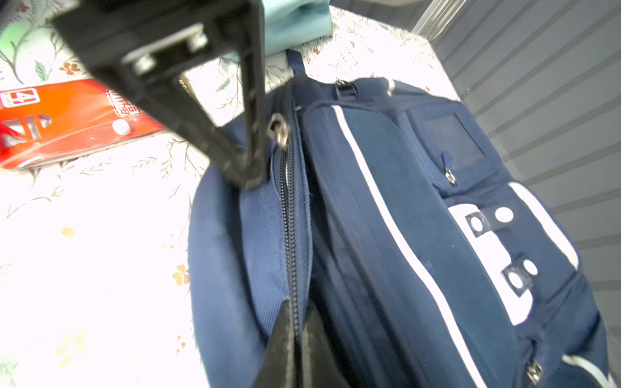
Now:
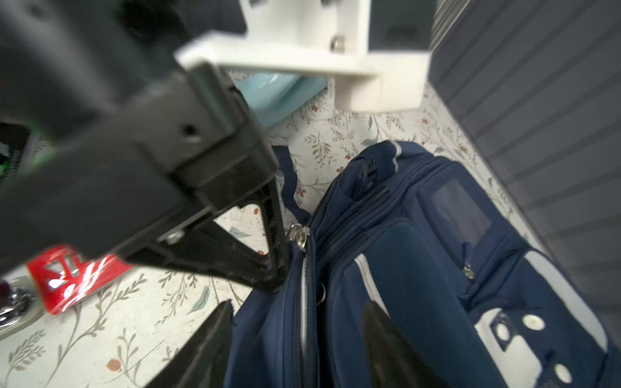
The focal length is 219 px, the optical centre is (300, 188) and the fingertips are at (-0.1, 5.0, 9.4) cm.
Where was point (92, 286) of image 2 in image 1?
[55, 150]
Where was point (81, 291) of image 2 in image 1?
[43, 153]
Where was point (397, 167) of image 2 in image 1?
[389, 95]
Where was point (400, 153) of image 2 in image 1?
[393, 87]
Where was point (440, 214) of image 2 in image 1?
[430, 134]
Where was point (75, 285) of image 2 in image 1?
[36, 146]
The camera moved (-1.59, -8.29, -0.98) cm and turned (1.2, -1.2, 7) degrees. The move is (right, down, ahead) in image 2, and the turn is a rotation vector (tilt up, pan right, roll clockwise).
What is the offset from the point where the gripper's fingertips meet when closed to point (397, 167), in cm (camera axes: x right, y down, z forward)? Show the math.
Match in image 1: (389, 95)
Lens distortion: small
Corrected for the turn = (389, 95) rotated by (-1.2, 1.2, -7) degrees = (382, 89)
Parallax in y = 89 - 167 = -78 px
Pixels from centre = 89 - 188 = -99 px
Depth = (focal length × move down - pixels from centre × move ahead) / parallax = (219 × (-8.29) - (-99) × (-0.98)) / (-78) = (-1815.51 - 97.02) / (-78) = -1912.53 / (-78) = 24.5 cm
Right of the camera = (x - centre x) × depth / focal length = (397 - 300) × 24.5 / 219 = 10.9 cm
Down from the camera = (y - centre y) × depth / focal length = (167 - 188) × 24.5 / 219 = -2.3 cm
Offset = (right, down, depth) - fingertips = (10.9, -2.3, 24.5) - (-0.1, 5.0, 9.4) = (11.0, -7.3, 15.1) cm
Would closing now pinch that exact spot? no
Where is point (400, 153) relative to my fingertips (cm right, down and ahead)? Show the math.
Match in image 1: (393, 87)
Lens distortion: small
Corrected for the turn = (393, 87) rotated by (-1.2, 1.2, -7) degrees = (385, 81)
Parallax in y = 81 - 153 = -72 px
Pixels from centre = 81 - 188 = -107 px
Depth = (focal length × move down - pixels from centre × move ahead) / parallax = (219 × (-8.29) - (-107) × (-0.98)) / (-72) = (-1815.51 - 104.86) / (-72) = -1920.37 / (-72) = 26.7 cm
Right of the camera ≈ 12.2 cm
Down from the camera ≈ -4.0 cm
Offset = (right, down, depth) - fingertips = (12.2, -4.0, 26.7) - (-0.1, 5.0, 9.4) = (12.3, -9.0, 17.3) cm
Would closing now pinch that exact spot? no
